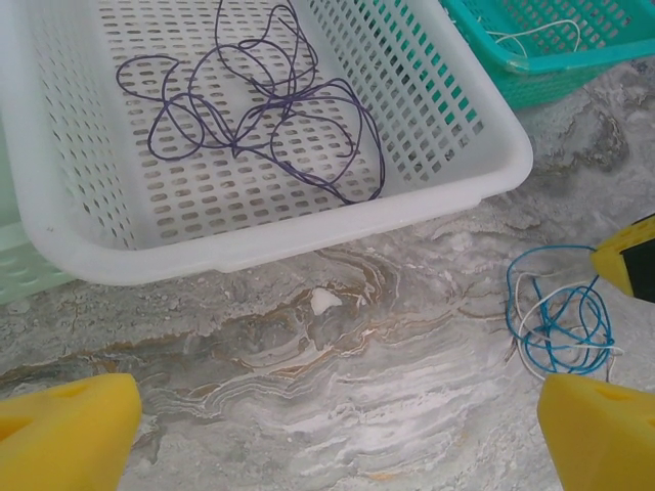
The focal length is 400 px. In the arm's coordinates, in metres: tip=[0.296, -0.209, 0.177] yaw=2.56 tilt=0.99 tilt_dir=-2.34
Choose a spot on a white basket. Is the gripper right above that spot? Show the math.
White basket: pixel (307, 230)
Spot straight below the gripper: (262, 441)
Offset right in the image ≈ 0.001 m
Offset up in the image ≈ 0.076 m
Image right, in the arm's axes = (cos(yaw), sin(yaw)) = (cos(2.56), sin(2.56)) = (-0.836, 0.549)
Image up, in the arm's axes = (-sin(yaw), cos(yaw)) = (-0.549, -0.836)
Move = offset right * image right + offset up * image up = 0.001 * (-0.836, 0.549) + 0.076 * (-0.549, -0.836) = (-0.043, -0.063) m
New position = tip + move = (0.296, -0.209) + (-0.043, -0.063) = (0.253, -0.272) m
Distance to move = sqrt((-0.043)^2 + (-0.063)^2) = 0.076 m
Lined up (within 0.02 m)? 0.076 >= 0.02, so no
